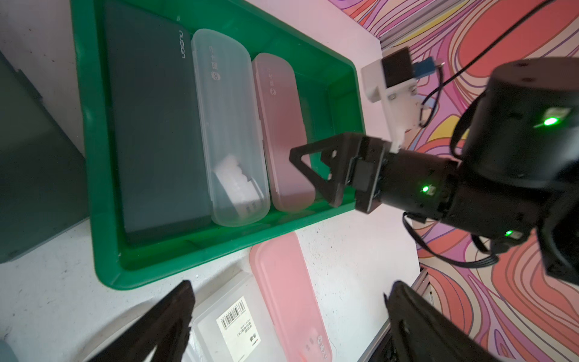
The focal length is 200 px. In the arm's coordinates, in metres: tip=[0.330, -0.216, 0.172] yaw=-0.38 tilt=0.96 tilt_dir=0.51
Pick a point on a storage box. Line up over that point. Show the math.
Storage box: pixel (188, 256)
Where the gripper would land: (212, 264)
Gap right in the picture ~ -0.019 m
Gap up in the picture ~ 0.007 m
Picture right, in the arm's axes = (cos(yaw), sin(yaw)) = (cos(-0.38), sin(-0.38)) = (0.929, -0.371)
Picture up, in the arm's axes = (-sin(yaw), cos(yaw)) = (0.371, 0.929)
Move = gap right * picture right + gap up * picture up = -0.019 * (0.929, -0.371) + 0.007 * (0.371, 0.929) = (-0.015, 0.014) m
Goal = tip + move = (0.330, -0.216) + (-0.015, 0.014) = (0.315, -0.202) m
Distance to move = sqrt((-0.015)**2 + 0.014**2) = 0.021 m
Lined up before moving (within 0.02 m)? 0.021 >= 0.02, so no
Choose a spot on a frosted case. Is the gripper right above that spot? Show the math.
Frosted case: pixel (216, 294)
Where the gripper would land: (212, 264)
Gap right in the picture ~ 0.030 m
Gap up in the picture ~ -0.039 m
Picture right, in the arm's axes = (cos(yaw), sin(yaw)) = (cos(-0.38), sin(-0.38)) = (0.929, -0.371)
Picture up, in the arm's axes = (-sin(yaw), cos(yaw)) = (0.371, 0.929)
Move = gap right * picture right + gap up * picture up = 0.030 * (0.929, -0.371) + (-0.039) * (0.371, 0.929) = (0.013, -0.047) m
Goal = tip + move = (0.330, -0.216) + (0.013, -0.047) = (0.343, -0.263) m
Distance to move = sqrt(0.013**2 + (-0.047)**2) = 0.049 m
Lined up (within 0.02 m)? 0.049 >= 0.02, so no
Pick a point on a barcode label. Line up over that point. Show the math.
Barcode label: pixel (231, 316)
Where the gripper would land: (212, 264)
Gap right in the picture ~ 0.040 m
Gap up in the picture ~ -0.056 m
Picture right, in the arm's axes = (cos(yaw), sin(yaw)) = (cos(-0.38), sin(-0.38)) = (0.929, -0.371)
Picture up, in the arm's axes = (-sin(yaw), cos(yaw)) = (0.371, 0.929)
Move = gap right * picture right + gap up * picture up = 0.040 * (0.929, -0.371) + (-0.056) * (0.371, 0.929) = (0.016, -0.067) m
Goal = tip + move = (0.330, -0.216) + (0.016, -0.067) = (0.346, -0.283) m
Distance to move = sqrt(0.016**2 + (-0.067)**2) = 0.069 m
Lined up before moving (within 0.02 m)? 0.069 >= 0.02, so no
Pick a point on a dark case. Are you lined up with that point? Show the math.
Dark case: pixel (150, 125)
Where the gripper would land: (212, 264)
Gap right in the picture ~ -0.051 m
Gap up in the picture ~ 0.110 m
Picture right, in the arm's axes = (cos(yaw), sin(yaw)) = (cos(-0.38), sin(-0.38)) = (0.929, -0.371)
Picture up, in the arm's axes = (-sin(yaw), cos(yaw)) = (0.371, 0.929)
Move = gap right * picture right + gap up * picture up = -0.051 * (0.929, -0.371) + 0.110 * (0.371, 0.929) = (-0.007, 0.121) m
Goal = tip + move = (0.330, -0.216) + (-0.007, 0.121) = (0.323, -0.095) m
Distance to move = sqrt((-0.007)**2 + 0.121**2) = 0.121 m
Lined up (within 0.02 m)? 0.121 >= 0.02, so no
